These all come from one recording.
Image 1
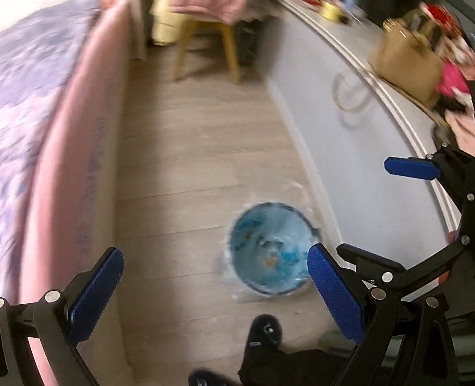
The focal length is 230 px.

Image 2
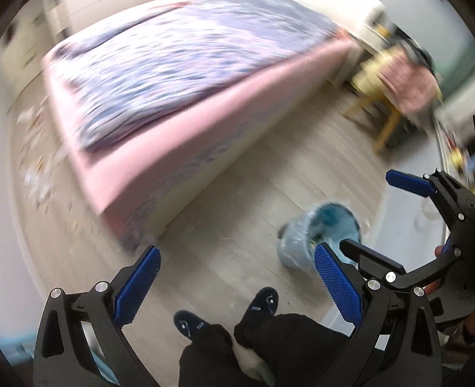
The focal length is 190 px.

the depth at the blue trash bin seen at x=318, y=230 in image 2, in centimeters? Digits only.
71.4
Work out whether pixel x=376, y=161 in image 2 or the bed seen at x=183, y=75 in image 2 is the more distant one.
pixel x=376, y=161 in image 2
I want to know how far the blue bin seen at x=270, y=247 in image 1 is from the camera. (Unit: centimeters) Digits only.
71.7
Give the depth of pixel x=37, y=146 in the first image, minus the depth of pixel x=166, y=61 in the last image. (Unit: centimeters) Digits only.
-12.7
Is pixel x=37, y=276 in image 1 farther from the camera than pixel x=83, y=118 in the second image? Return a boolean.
False
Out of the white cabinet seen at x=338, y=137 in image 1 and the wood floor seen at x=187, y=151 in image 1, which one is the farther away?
wood floor
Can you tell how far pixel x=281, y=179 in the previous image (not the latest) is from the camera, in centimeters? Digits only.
99.5
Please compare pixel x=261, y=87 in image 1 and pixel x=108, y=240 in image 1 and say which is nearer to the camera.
pixel x=108, y=240 in image 1
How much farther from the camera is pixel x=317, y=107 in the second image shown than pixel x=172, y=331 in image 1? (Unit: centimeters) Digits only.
54.0
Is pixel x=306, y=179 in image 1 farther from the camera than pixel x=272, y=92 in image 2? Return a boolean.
True
